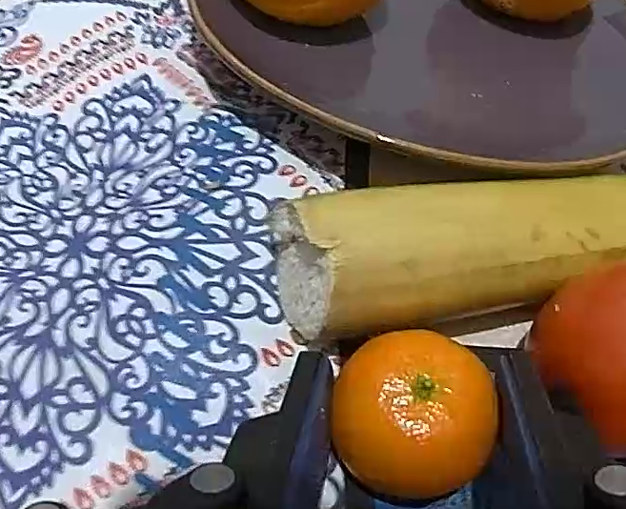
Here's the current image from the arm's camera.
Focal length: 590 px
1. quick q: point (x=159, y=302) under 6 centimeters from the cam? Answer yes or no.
no
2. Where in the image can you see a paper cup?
not in this picture
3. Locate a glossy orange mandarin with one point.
(x=416, y=414)
